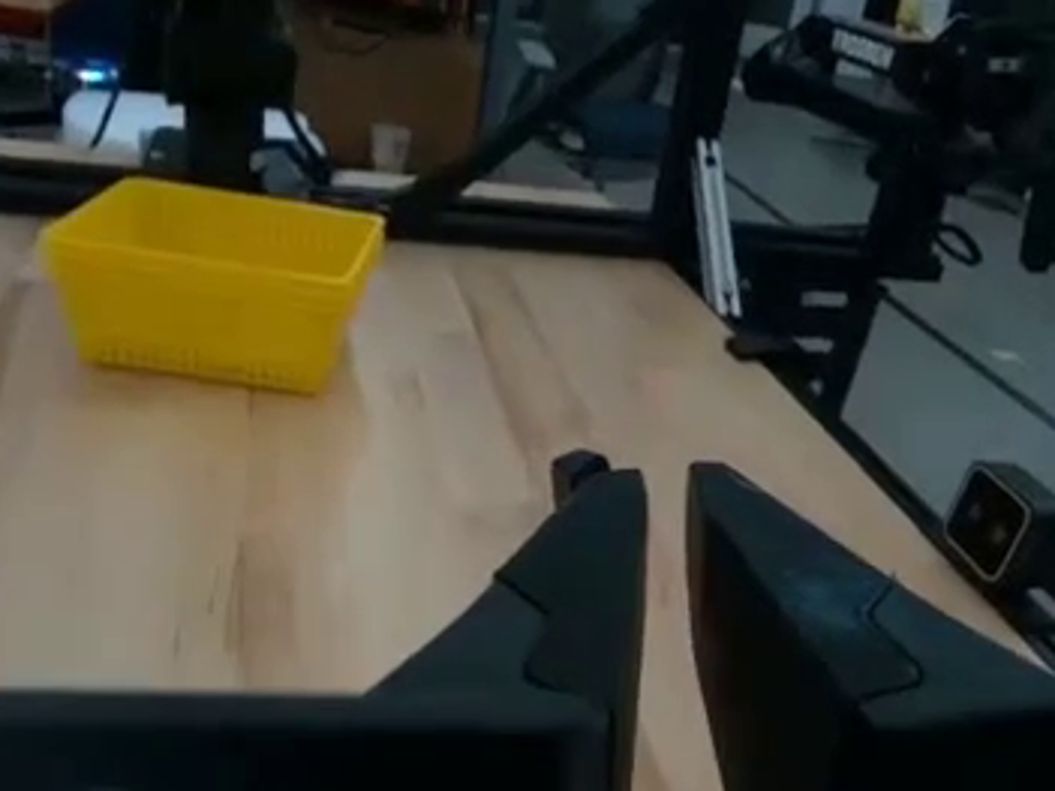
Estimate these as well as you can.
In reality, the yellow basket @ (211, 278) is 15.0 centimetres wide.
